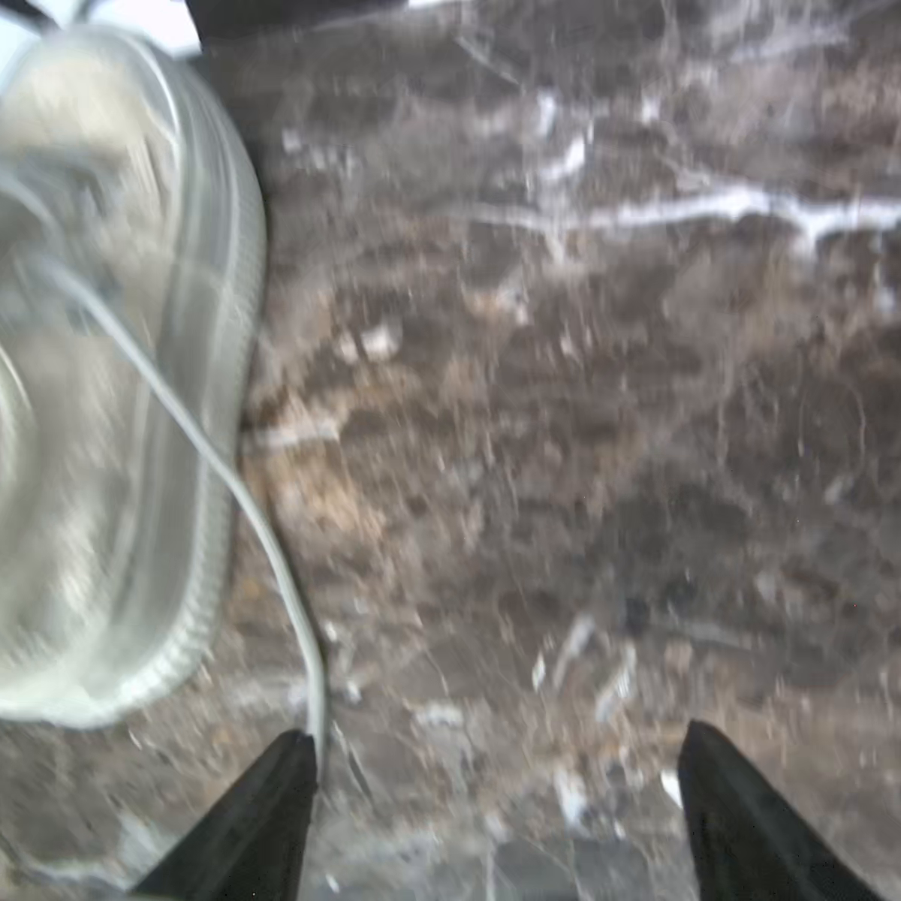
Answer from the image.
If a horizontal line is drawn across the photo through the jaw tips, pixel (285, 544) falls above it.
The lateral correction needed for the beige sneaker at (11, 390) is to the left.
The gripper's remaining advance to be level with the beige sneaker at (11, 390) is 6.1 cm.
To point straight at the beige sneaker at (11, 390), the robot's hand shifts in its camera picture up.
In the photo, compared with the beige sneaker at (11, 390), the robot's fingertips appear lower.
